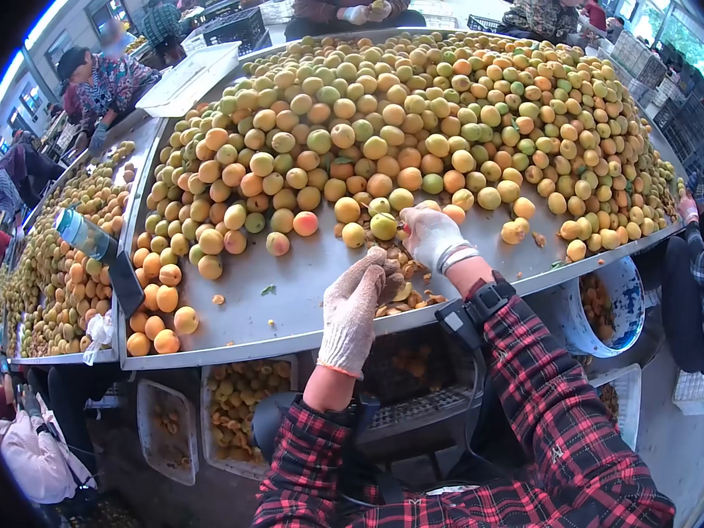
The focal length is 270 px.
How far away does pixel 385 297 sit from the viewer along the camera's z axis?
0.368 m

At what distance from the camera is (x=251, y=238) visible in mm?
531

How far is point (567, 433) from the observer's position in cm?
15.5

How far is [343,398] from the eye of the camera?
28.8cm

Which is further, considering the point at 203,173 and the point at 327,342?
the point at 203,173

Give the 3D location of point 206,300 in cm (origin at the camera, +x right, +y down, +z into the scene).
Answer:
(-29.8, 7.2, 49.1)

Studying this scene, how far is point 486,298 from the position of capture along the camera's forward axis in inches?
11.85

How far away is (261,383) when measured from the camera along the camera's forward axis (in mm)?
741

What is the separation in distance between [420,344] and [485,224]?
0.442 meters

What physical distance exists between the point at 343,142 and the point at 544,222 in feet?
1.537

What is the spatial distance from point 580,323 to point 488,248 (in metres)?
0.311

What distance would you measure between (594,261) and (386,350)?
61.5cm

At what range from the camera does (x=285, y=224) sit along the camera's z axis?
49.1 centimetres

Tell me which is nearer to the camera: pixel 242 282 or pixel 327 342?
pixel 327 342

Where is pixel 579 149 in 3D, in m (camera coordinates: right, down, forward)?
(0.546, -0.288, 0.441)

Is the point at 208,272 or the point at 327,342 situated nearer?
the point at 327,342

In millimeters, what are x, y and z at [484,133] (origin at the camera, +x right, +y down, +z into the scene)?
(291, -297, 506)

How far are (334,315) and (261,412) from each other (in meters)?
0.214

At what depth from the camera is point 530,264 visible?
45.8 centimetres

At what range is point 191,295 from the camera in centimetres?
50.1

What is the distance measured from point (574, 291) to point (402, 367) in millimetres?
533
